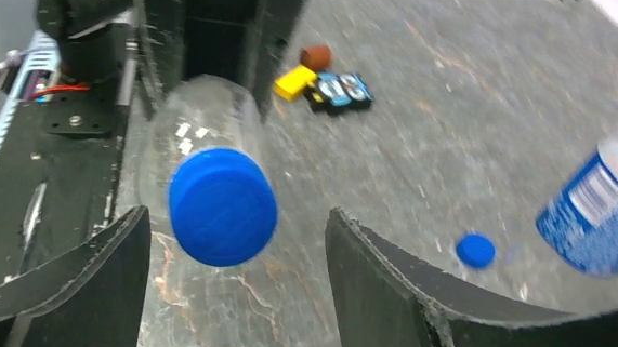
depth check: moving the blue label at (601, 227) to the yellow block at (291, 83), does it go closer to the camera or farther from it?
Farther.

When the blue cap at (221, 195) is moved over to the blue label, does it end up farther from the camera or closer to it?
Farther.

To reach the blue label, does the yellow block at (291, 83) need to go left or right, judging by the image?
Right.

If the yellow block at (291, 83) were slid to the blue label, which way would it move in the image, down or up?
Down.

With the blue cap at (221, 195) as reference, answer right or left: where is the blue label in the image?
Right.

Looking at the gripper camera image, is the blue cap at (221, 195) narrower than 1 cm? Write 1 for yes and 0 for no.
0

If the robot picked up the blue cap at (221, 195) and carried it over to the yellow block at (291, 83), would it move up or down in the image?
Up.

